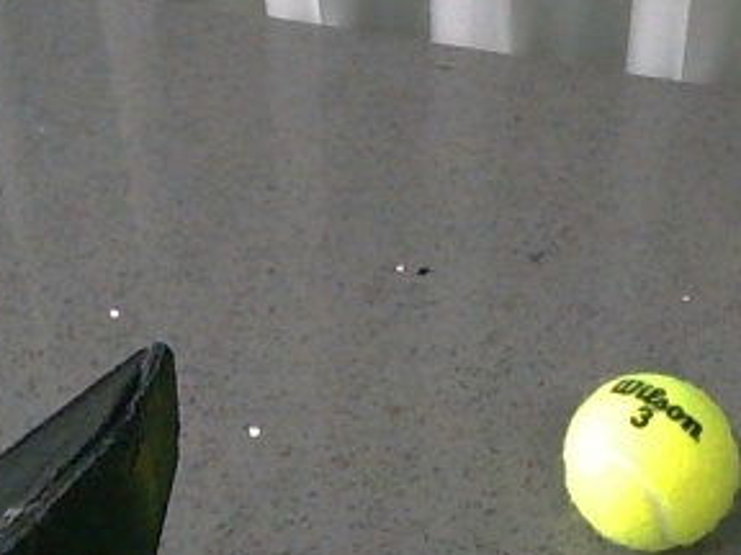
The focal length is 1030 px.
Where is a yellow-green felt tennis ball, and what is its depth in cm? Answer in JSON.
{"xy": [654, 468], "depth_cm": 37.6}
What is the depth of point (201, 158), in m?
0.64
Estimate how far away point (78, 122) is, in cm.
67.2
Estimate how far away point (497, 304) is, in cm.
52.9
